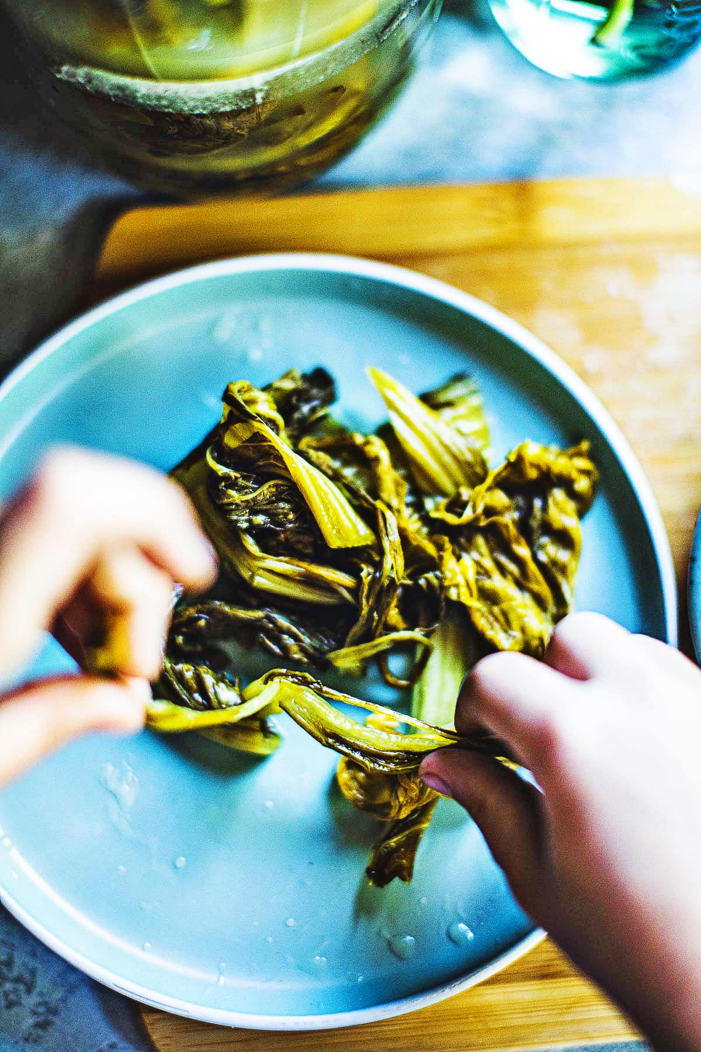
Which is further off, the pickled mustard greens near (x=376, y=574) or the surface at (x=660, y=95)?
The surface at (x=660, y=95).
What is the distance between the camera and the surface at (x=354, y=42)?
26.3 cm.
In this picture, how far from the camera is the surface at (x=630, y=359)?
38.5 cm.
